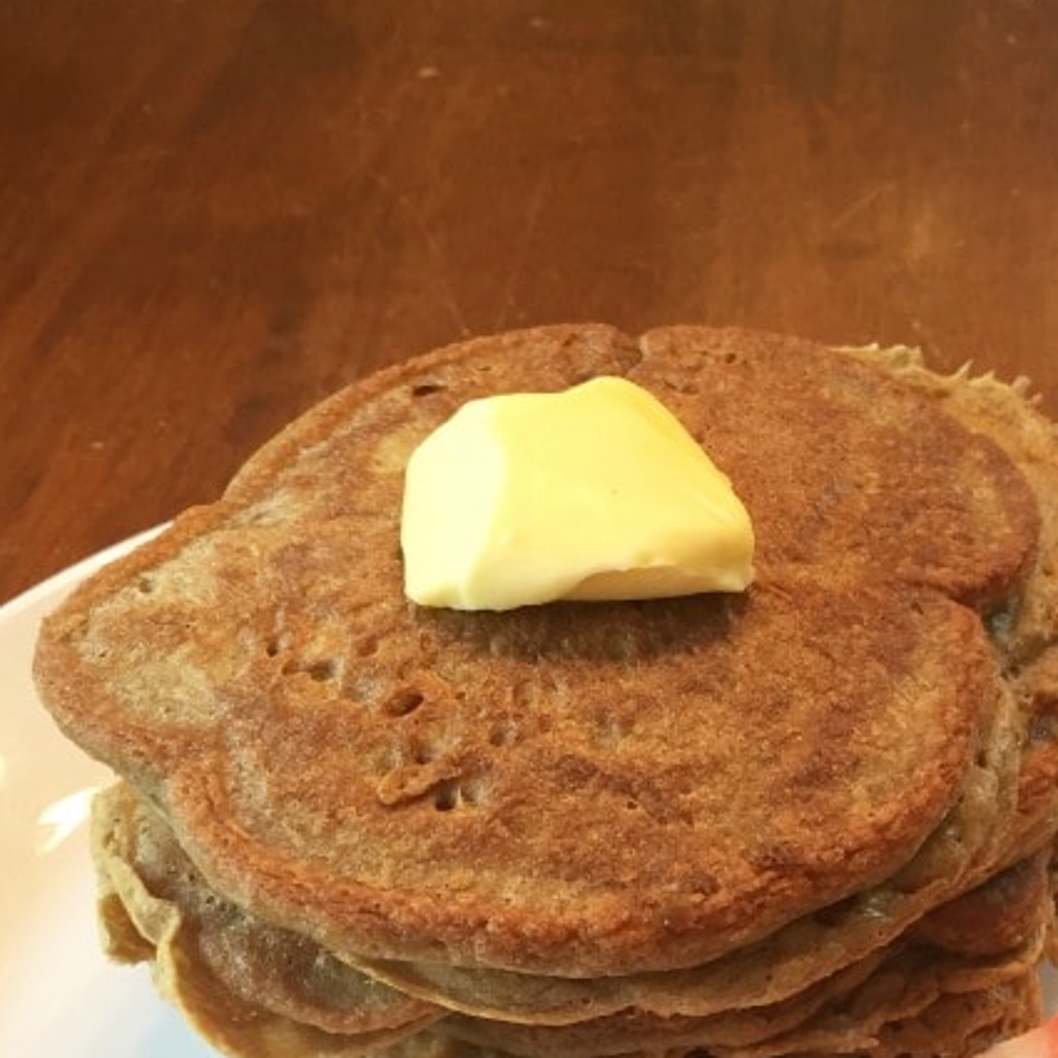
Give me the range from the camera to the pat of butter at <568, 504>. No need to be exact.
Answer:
about 279 mm
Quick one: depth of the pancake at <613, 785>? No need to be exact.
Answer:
about 275 mm
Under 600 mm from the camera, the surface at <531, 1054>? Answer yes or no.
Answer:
yes
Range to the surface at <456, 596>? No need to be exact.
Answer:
about 281 mm
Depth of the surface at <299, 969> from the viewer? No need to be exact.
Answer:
about 278 mm
